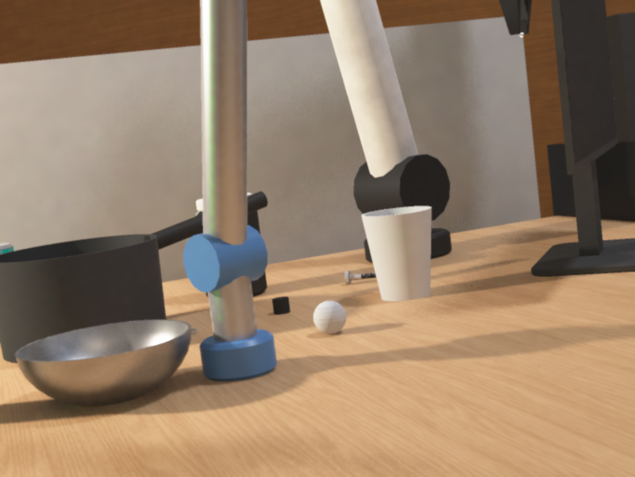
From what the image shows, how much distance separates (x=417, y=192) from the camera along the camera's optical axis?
1.555 metres

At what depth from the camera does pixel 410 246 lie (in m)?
1.236

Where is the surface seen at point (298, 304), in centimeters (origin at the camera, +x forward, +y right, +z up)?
(131.2, -2.5, -8.4)

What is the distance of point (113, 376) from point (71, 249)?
46.5 cm

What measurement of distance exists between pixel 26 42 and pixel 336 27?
3.555 meters

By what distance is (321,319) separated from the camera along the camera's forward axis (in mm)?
1094

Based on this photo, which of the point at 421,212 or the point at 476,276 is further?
the point at 476,276

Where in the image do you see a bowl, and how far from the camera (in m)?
(106, 370), 0.877 m

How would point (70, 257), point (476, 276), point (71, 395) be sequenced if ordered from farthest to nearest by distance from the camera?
1. point (476, 276)
2. point (70, 257)
3. point (71, 395)

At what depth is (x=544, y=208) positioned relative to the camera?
395.2 centimetres

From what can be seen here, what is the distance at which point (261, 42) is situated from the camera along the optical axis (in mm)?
1794

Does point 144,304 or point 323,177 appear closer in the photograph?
point 144,304

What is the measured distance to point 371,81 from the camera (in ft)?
5.024

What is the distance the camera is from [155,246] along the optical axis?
1209 mm

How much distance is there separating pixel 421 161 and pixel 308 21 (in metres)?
2.762

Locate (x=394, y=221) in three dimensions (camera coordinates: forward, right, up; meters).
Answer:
(1.228, 0.091, 0.020)

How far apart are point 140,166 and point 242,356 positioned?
0.854 m

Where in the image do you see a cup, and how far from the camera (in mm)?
[401,251], 1236 mm

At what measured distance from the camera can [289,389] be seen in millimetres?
900
